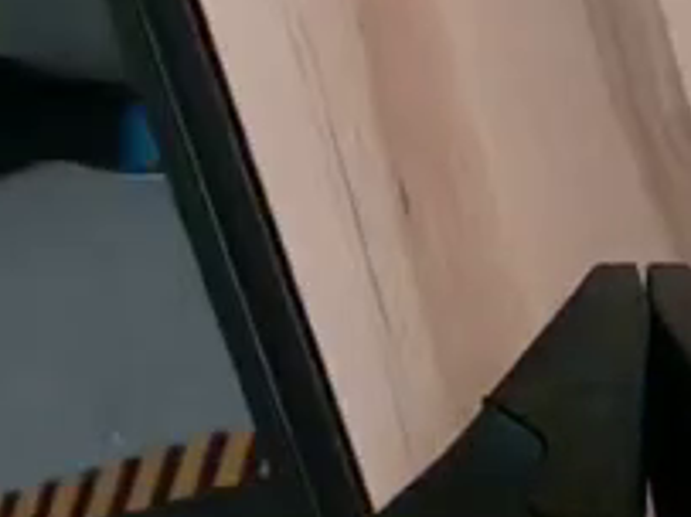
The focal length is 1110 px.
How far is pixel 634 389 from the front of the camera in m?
0.08

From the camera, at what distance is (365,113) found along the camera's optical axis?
231 millimetres

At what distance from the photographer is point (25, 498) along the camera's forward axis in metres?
1.47

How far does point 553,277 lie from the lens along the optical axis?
223 millimetres

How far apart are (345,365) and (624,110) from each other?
0.09 m

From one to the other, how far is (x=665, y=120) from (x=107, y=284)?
1178mm

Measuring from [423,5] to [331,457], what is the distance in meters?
0.10

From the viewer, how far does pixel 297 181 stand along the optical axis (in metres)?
0.24

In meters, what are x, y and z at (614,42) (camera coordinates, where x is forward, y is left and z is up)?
(0.204, -0.051, 0.041)

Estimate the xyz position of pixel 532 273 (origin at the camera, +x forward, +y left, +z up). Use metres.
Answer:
(0.225, -0.039, -0.003)

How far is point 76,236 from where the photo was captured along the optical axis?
4.385 feet

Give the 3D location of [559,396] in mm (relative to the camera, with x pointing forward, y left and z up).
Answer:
(76, -15, -9)

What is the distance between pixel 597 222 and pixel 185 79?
3.72 inches

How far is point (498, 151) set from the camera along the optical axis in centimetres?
22.1

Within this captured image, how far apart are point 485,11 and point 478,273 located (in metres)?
0.05

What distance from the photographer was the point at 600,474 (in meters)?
0.07

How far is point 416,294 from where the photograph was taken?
0.778ft
